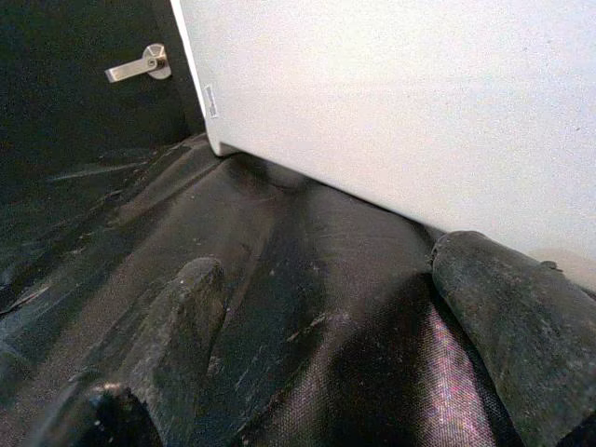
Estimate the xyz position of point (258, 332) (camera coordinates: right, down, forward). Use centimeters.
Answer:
(-1.4, 3.3, 11.7)

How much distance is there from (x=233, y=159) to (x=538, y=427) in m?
0.317

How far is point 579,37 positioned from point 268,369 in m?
0.111

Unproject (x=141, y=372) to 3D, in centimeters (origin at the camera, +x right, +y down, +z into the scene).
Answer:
(-2.6, 2.3, 5.9)

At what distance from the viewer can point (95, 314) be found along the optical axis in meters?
0.155

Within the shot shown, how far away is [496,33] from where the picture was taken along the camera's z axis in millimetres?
103

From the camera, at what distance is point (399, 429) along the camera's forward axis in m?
0.078

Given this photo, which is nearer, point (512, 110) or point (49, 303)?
point (512, 110)

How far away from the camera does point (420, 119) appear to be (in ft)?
0.443

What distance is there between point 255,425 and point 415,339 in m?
0.044

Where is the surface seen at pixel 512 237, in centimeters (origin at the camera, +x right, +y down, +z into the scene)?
(6.5, 0.4, 11.8)

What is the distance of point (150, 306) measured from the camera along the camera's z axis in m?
0.078

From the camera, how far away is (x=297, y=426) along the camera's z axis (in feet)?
0.268

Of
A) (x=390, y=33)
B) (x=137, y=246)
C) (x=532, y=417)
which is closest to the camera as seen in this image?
(x=532, y=417)

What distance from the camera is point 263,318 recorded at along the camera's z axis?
0.407 feet

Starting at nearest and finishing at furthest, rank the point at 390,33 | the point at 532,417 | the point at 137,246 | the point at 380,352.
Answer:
the point at 532,417, the point at 380,352, the point at 390,33, the point at 137,246

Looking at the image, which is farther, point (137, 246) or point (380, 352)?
point (137, 246)

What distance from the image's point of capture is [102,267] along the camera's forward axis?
7.51 inches

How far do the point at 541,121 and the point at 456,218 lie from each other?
4.4 centimetres

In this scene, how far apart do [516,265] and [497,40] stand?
0.218ft

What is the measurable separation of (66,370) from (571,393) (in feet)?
0.469

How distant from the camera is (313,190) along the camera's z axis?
0.221m

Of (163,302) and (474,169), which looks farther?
(474,169)
